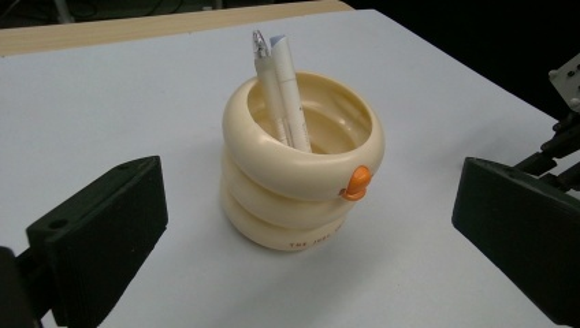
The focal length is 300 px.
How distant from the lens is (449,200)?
29.2 centimetres

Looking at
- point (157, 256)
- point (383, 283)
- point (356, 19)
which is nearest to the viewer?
point (157, 256)

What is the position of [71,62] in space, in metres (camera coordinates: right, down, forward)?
(-0.233, -0.109, 0.315)

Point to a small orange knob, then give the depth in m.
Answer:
(356, 183), 0.161 m

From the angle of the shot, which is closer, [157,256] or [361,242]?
[157,256]

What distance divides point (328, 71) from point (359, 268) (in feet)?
0.90

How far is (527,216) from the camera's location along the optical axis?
7.1cm

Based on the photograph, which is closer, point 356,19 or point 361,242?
point 361,242

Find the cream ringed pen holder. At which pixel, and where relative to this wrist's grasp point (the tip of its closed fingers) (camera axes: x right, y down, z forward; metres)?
[301,164], offset (-0.004, -0.002, 0.042)

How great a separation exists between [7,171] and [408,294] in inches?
12.29

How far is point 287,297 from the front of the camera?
0.20 meters

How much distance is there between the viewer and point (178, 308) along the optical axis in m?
0.18

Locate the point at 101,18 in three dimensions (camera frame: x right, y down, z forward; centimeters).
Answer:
(-102.4, -79.5, 160.2)

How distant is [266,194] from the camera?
17.3cm

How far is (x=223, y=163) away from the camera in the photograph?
0.20m

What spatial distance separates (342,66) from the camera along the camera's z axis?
16.58 inches

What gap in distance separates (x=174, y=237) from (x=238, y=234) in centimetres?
4.6

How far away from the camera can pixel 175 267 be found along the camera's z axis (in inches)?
7.81

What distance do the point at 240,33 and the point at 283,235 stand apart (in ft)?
1.10
